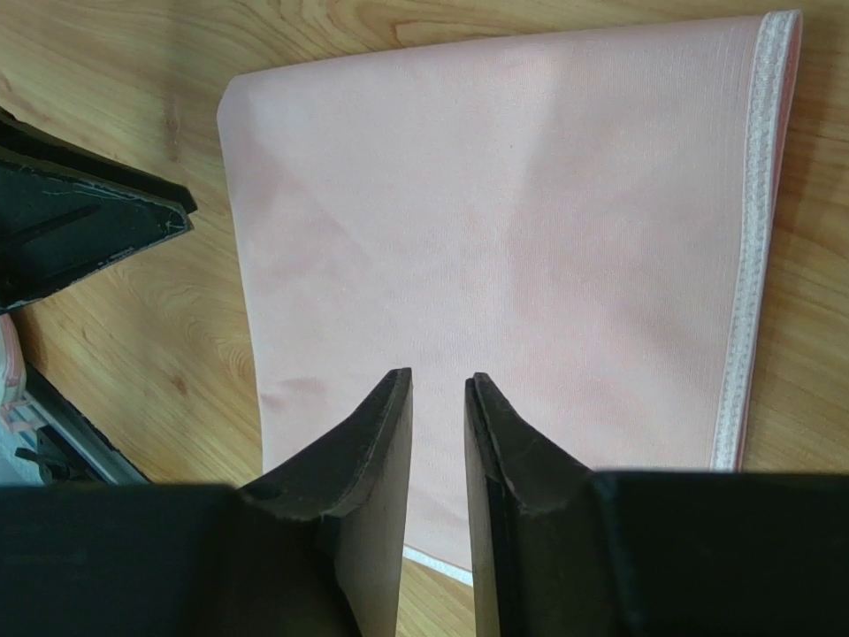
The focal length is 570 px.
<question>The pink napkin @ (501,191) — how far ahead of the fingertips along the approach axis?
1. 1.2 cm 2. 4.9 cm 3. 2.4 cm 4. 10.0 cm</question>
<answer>4. 10.0 cm</answer>
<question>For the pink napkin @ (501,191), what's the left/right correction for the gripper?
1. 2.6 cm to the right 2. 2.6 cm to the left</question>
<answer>1. 2.6 cm to the right</answer>
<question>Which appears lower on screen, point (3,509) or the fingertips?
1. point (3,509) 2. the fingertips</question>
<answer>1. point (3,509)</answer>
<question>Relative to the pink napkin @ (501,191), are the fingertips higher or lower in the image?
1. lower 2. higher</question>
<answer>1. lower</answer>
